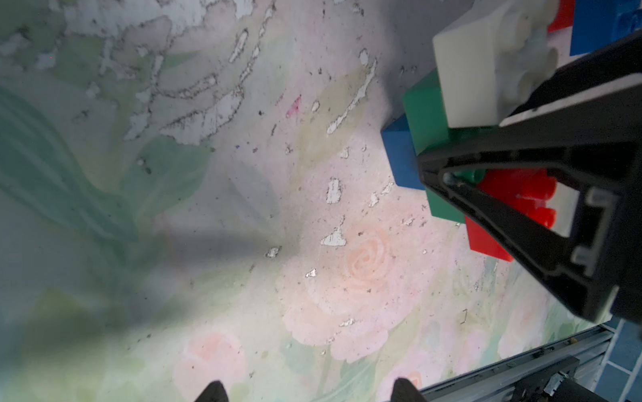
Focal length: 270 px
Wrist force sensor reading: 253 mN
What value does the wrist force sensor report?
It reports 253 mN.
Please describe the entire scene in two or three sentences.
A worn surface with a faded pattern of pink flowers and green leaves fills most of the view, and its finish is flaking in many places. Colourful toy building bricks in white, green, blue and red are gathered towards the upper right, partly hidden behind a black mechanical part. A metal rail runs along the lower right edge of the surface.
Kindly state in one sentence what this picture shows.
The picture shows colourful toy building bricks and a black mechanical part over a worn, flower-patterned surface.
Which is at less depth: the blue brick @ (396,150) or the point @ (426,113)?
the point @ (426,113)
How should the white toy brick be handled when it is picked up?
It should be gripped gently by its flat, opposite sides.
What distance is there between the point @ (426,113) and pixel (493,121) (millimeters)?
27 mm
